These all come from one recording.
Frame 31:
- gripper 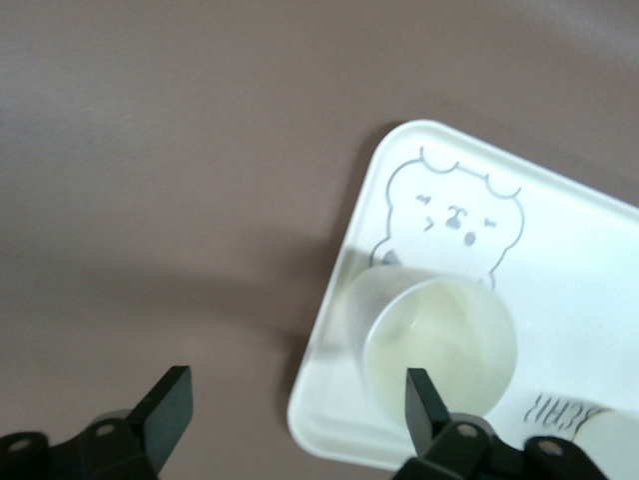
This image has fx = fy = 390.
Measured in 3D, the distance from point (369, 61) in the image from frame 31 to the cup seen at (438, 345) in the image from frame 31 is nineteen centimetres.
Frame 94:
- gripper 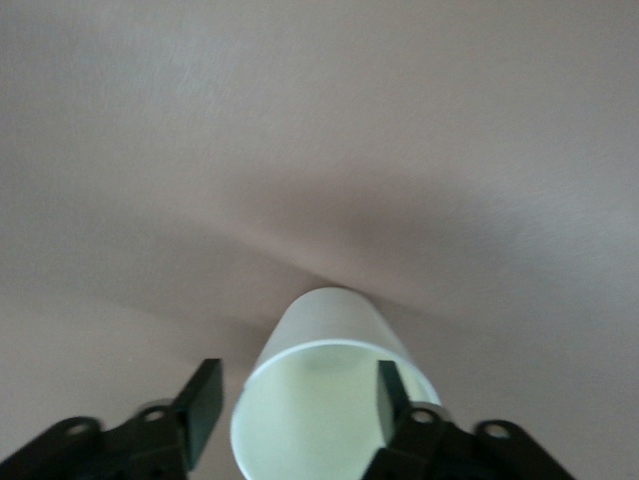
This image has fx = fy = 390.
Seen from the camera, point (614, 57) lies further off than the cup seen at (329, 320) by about three centimetres.
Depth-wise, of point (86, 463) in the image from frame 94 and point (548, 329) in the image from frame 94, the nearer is point (86, 463) in the image from frame 94.
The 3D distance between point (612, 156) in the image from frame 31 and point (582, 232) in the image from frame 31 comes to six centimetres.
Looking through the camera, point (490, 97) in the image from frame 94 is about nineteen centimetres away.
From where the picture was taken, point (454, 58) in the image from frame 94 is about nineteen centimetres away.
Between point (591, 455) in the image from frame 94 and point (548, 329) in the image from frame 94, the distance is ten centimetres.
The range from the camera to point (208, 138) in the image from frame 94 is twenty centimetres.
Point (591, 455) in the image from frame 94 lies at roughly twenty-five centimetres from the camera.
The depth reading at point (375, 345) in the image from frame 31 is twenty-five centimetres.
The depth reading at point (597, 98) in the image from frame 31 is twenty-six centimetres.
